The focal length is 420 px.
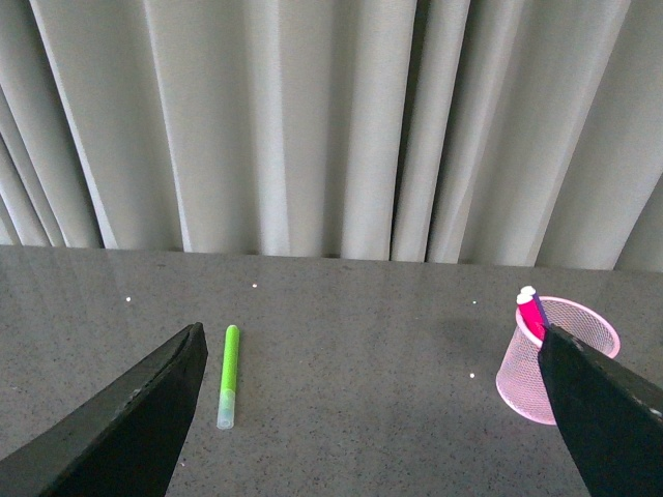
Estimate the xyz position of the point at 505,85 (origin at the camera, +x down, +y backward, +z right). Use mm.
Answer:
(-215, -522, 221)

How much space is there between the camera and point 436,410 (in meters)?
0.421

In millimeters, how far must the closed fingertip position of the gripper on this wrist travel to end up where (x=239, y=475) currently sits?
315

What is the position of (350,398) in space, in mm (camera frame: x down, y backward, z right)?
(149, -429, 20)

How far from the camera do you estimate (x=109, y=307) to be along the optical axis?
0.536 meters

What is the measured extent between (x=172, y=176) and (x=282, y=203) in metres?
0.161

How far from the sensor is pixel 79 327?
19.74 inches

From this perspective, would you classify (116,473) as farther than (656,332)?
No

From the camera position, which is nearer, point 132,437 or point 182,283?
point 132,437

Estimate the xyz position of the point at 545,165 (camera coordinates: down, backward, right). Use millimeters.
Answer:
(-126, -578, 301)

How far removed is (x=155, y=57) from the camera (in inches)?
19.23

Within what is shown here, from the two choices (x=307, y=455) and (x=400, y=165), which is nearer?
(x=307, y=455)

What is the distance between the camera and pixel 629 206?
23.95 inches

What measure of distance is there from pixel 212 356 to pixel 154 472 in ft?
1.350

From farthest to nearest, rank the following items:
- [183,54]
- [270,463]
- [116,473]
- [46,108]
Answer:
[46,108]
[183,54]
[270,463]
[116,473]

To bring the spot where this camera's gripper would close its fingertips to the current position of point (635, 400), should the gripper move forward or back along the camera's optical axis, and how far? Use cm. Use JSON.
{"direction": "back", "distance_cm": 3.0}

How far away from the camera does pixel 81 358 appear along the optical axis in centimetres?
45.7

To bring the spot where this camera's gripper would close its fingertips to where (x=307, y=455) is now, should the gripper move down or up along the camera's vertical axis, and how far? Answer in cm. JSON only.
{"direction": "down", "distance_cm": 16.0}

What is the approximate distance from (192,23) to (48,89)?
0.214 m

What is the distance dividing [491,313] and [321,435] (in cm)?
30.1

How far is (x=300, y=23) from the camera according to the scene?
0.481m

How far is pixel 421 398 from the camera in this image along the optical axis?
434 millimetres

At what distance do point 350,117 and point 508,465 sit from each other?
0.448 metres

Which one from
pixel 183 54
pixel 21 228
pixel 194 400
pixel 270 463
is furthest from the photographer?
pixel 21 228

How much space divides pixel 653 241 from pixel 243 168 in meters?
0.664

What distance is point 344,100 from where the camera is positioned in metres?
0.561

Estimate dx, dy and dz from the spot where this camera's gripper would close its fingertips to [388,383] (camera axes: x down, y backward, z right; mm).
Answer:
(119, -346, 54)
